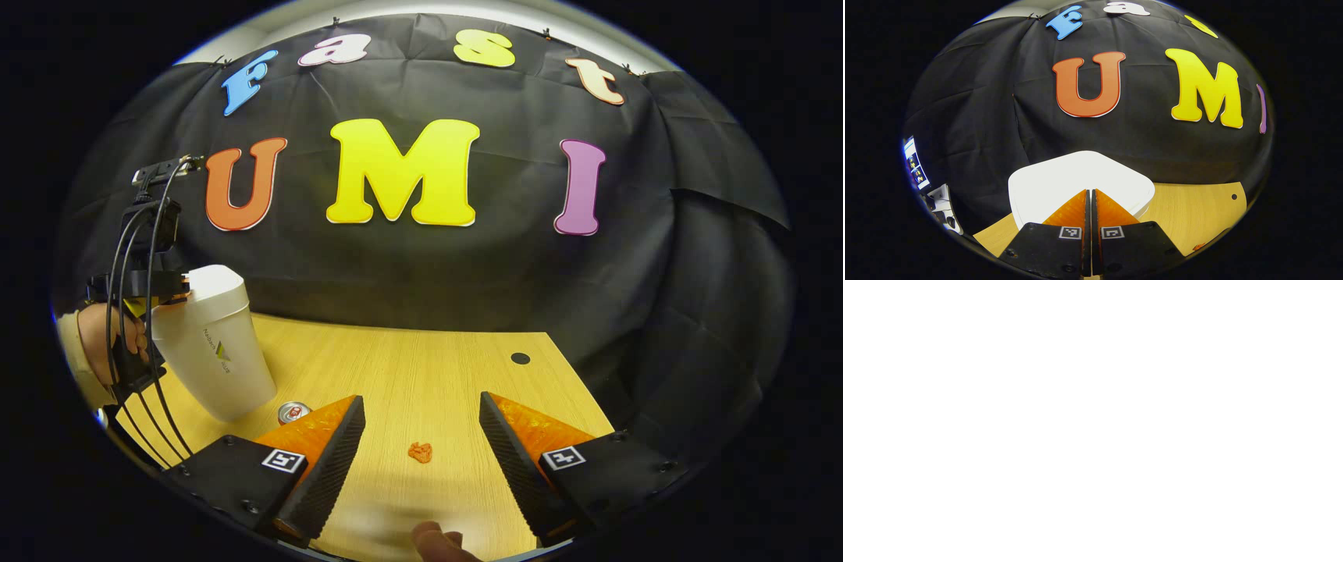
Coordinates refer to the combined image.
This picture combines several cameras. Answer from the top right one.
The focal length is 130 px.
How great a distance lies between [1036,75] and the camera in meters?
0.471

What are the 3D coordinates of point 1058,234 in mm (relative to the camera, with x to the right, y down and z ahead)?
(-21, 65, 55)

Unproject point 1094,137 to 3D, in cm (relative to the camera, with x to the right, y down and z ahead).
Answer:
(0.5, -2.8, 47.4)

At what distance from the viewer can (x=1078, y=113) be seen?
46.1cm

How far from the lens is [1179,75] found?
267mm

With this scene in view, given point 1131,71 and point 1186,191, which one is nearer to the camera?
point 1131,71

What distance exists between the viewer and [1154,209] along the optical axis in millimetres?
362

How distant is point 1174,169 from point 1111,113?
35.2cm

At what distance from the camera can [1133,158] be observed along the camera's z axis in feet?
1.468

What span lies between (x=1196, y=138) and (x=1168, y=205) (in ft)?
0.985

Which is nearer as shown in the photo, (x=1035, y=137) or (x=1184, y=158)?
(x=1184, y=158)

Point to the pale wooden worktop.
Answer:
(1195, 210)

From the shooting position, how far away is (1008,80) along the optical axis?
48.4 centimetres

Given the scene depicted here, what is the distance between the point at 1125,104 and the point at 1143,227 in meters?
0.401

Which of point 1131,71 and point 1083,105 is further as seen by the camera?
point 1083,105

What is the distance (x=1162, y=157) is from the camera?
40.1 cm

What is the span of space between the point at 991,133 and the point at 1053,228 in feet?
2.271

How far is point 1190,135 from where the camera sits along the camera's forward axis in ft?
1.072
